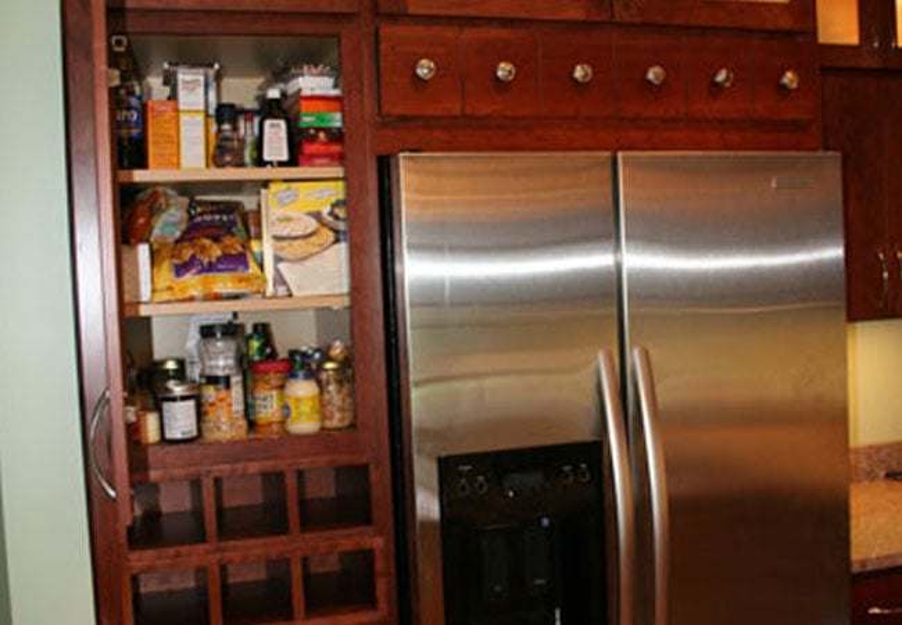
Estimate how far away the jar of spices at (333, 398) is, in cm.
186.5
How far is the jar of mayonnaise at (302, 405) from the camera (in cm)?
183.5
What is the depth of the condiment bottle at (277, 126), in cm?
184.4
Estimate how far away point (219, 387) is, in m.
1.813
